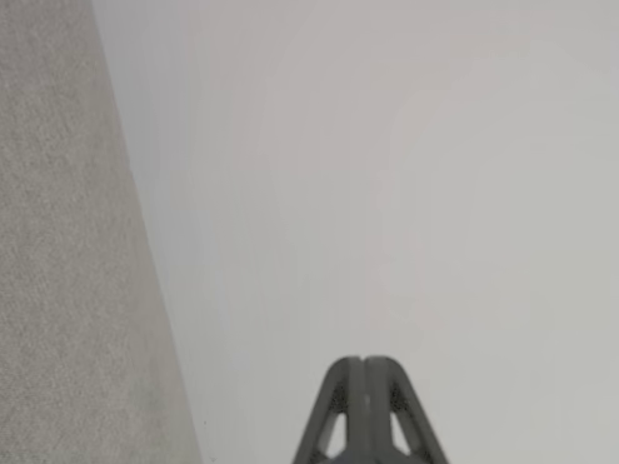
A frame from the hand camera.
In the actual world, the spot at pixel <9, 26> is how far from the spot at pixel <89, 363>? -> 156 millimetres
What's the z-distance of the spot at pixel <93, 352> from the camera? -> 319 millimetres
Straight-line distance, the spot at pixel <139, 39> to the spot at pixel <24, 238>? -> 314 millimetres
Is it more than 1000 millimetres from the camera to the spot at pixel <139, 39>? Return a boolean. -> False
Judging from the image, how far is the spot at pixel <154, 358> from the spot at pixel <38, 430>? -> 158 millimetres
